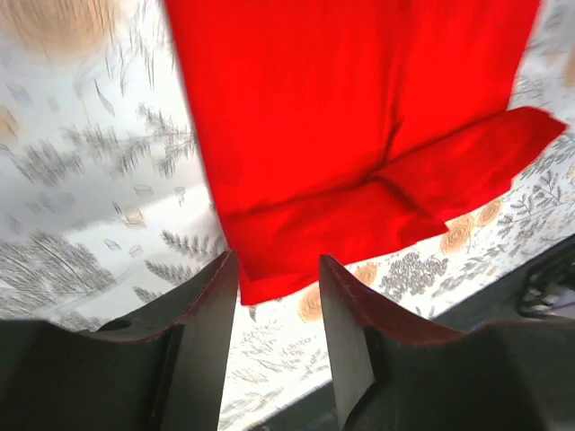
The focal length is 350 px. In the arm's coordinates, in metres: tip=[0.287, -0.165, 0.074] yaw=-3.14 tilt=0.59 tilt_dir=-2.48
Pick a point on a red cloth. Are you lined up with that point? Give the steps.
Red cloth: at (354, 125)
Where the gripper would land: (228, 204)
Error right in the picture ≈ 0.078 m
Error up in the picture ≈ 0.035 m
Picture right, in the arm's axes = (cos(yaw), sin(yaw)) = (cos(-3.14), sin(-3.14)) = (-1.000, -0.002)
Picture up, in the arm's axes = (-sin(yaw), cos(yaw)) = (0.002, -1.000)
Move = error right * picture right + error up * picture up = 0.078 * (-1.000, -0.002) + 0.035 * (0.002, -1.000) = (-0.078, -0.035) m
Goal = tip + move = (0.287, -0.165) + (-0.078, -0.035) = (0.209, -0.200) m
Length of the move = sqrt((-0.078)^2 + (-0.035)^2) = 0.085 m
Lined up (within 0.02 m)? 0.085 >= 0.02, so no
